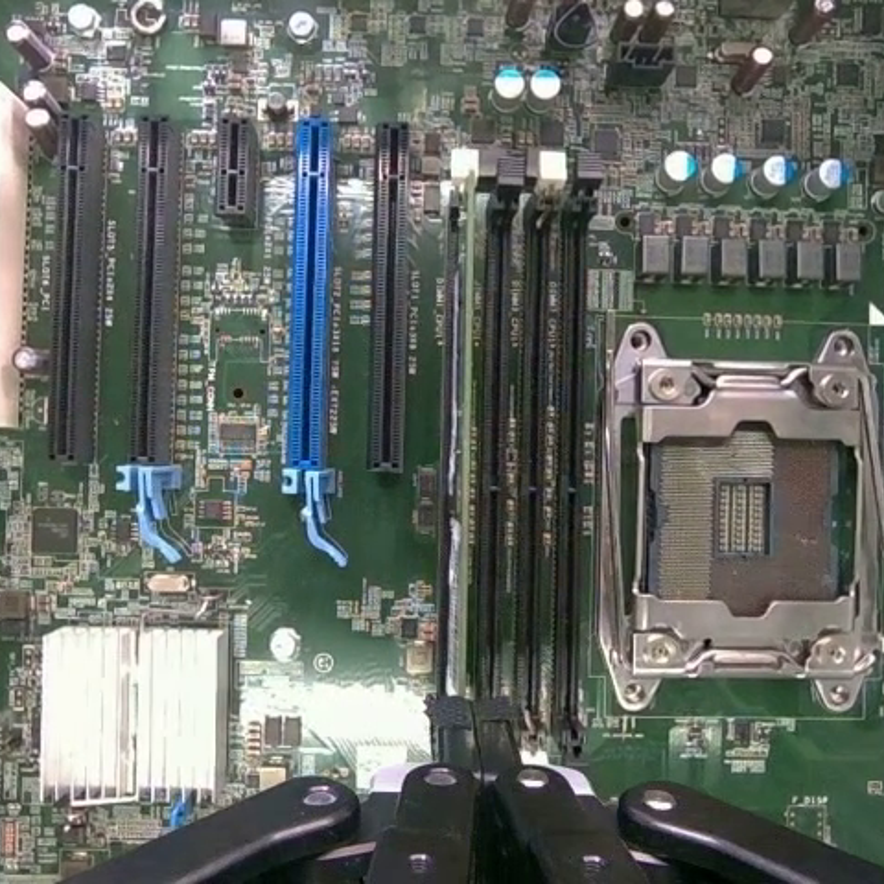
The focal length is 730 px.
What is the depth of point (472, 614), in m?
0.190
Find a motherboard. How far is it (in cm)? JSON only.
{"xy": [345, 363], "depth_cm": 19.5}
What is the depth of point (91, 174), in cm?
18.8
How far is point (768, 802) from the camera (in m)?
0.196
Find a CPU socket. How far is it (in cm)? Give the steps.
Pixel: (744, 538)
Opposite edges: (751, 676), (753, 362)
Size in pixels = sqrt((753 - 751)^2 + (676 - 362)^2) = 314 px
True size: about 8.3 cm
Depth = focal length * true size / size in pixels = 730 * 8.3 / 314 = 19.3 cm
